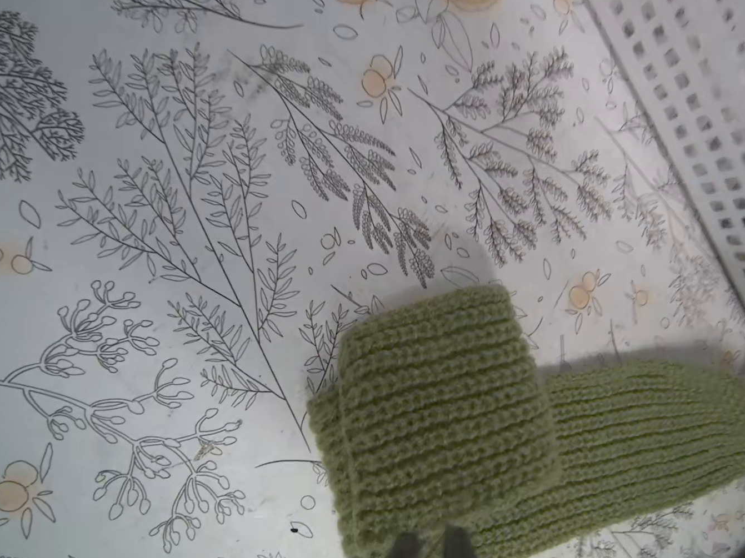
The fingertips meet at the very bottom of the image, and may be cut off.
The green knit scarf: nearer than 20 mm to the end effector's fingertips? Answer yes or no.
Answer: No.
